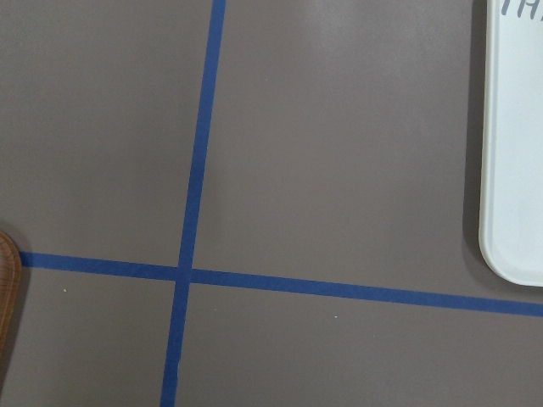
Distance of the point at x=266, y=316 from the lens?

around 283 mm

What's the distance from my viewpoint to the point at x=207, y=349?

around 276 mm

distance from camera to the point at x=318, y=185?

around 298 mm

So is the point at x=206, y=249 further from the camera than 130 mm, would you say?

yep

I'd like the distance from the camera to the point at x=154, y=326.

around 274 mm

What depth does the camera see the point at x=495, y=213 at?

around 308 mm

